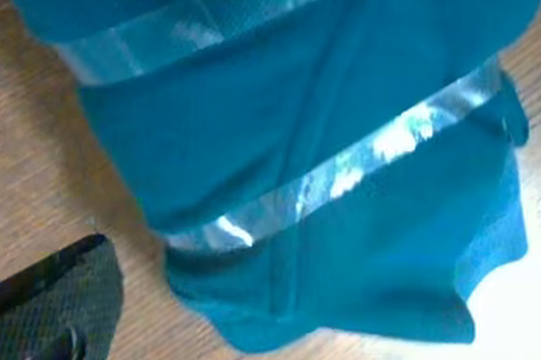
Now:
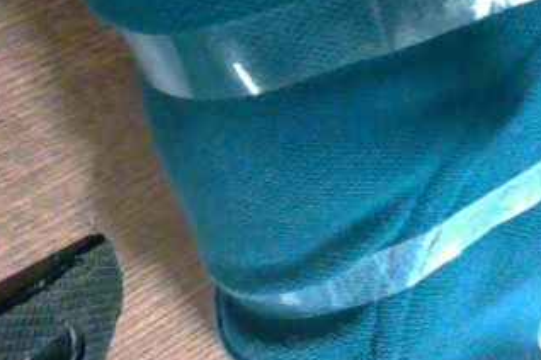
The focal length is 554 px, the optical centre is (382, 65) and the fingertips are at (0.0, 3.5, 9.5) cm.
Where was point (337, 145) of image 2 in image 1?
[209, 111]
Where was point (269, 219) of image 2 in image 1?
[171, 170]
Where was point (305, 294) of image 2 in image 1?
[210, 230]
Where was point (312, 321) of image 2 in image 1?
[224, 255]
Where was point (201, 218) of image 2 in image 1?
[126, 176]
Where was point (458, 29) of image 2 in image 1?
[272, 20]
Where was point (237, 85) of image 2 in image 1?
[127, 72]
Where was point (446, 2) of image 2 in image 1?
[258, 0]
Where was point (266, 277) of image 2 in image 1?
[178, 217]
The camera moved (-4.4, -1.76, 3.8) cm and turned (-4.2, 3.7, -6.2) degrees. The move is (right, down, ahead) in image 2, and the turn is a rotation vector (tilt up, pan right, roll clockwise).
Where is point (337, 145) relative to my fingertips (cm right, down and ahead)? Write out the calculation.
Match in image 1: (209, 111)
Lens distortion: small
Without the rotation = (209, 111) rotated by (4.2, -3.7, 6.2) degrees = (167, 50)
Parallax in x = 167 - 337 = -170 px
Pixels from centre = 167 - 382 = -215 px
Depth = (focal length * move right - pixels from centre * move ahead) / parallax = (554 * (-4.4) - (-215) * 3.8) / (-170) = (-2437.6 - (-817)) / (-170) = -1620.6 / (-170) = 9.5 cm
Right of the camera = (x - centre x) * depth / focal length = (337 - 382) * 9.5 / 554 = -0.8 cm
Down from the camera = (y - centre y) * depth / focal length = (145 - 65) * 9.5 / 554 = 1.4 cm
Offset = (right, down, depth) - fingertips = (-0.8, 1.4, 9.5) - (0.0, 3.5, 9.5) = (-0.8, -2.1, 0.0) cm
Between the fingers? no
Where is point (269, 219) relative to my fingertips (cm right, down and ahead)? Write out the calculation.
Match in image 1: (171, 170)
Lens distortion: small
Without the rotation = (171, 170) rotated by (4.2, -3.7, 6.2) degrees = (123, 105)
Parallax in x = 123 - 269 = -146 px
Pixels from centre = 123 - 382 = -259 px
Depth = (focal length * move right - pixels from centre * move ahead) / parallax = (554 * (-4.4) - (-259) * 3.8) / (-146) = (-2437.6 - (-984.2)) / (-146) = -1453.4 / (-146) = 10.0 cm
Right of the camera = (x - centre x) * depth / focal length = (269 - 382) * 10.0 / 554 = -2.0 cm
Down from the camera = (y - centre y) * depth / focal length = (219 - 65) * 10.0 / 554 = 2.8 cm
Offset = (right, down, depth) - fingertips = (-2.0, 2.8, 10.0) - (0.0, 3.5, 9.5) = (-2.0, -0.7, 0.5) cm
Between the fingers? maybe
